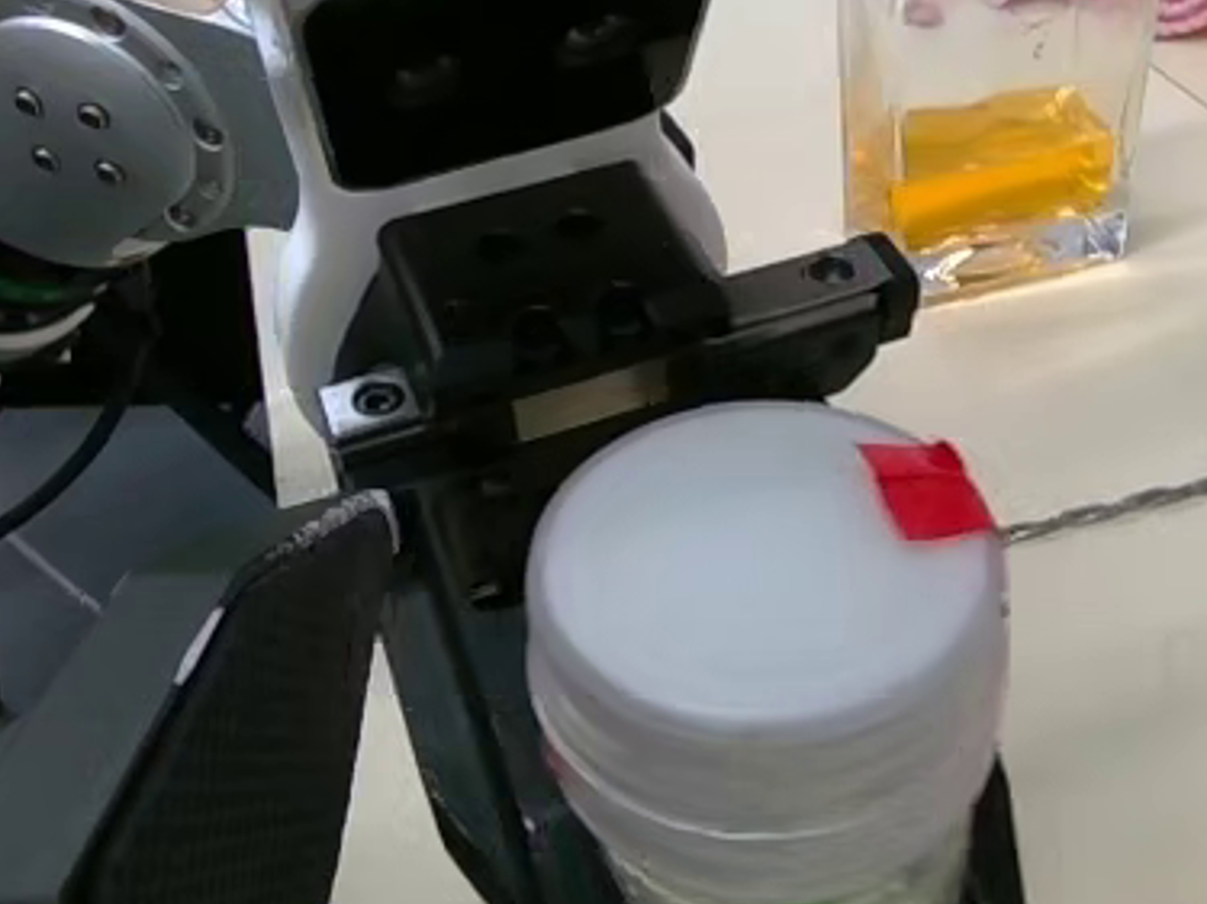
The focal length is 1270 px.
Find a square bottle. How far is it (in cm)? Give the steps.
Location: (999, 69)
Edge pixels: (841, 69), (1147, 69)
Apparent size = 1147 − 841 = 306 px
Physical size ≈ 9.8 cm
Depth = focal length × physical size ÷ apparent size = 1270 × 9.8 ÷ 306 = 40.7 cm
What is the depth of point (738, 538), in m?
0.11
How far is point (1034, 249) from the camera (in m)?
0.44
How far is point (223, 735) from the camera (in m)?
0.07
